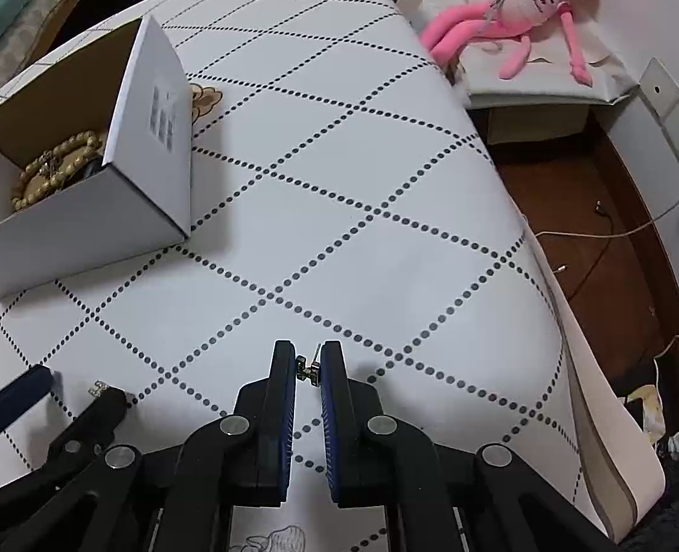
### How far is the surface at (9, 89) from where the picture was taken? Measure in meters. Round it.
Its depth is about 0.29 m.

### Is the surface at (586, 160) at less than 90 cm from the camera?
Yes.

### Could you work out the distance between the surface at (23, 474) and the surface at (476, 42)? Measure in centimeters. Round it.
Roughly 80 cm.

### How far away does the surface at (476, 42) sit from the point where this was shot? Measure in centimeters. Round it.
Roughly 53 cm from the viewpoint.

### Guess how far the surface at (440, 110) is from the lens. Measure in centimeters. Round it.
It's roughly 19 cm from the lens.

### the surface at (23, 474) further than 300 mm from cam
No.

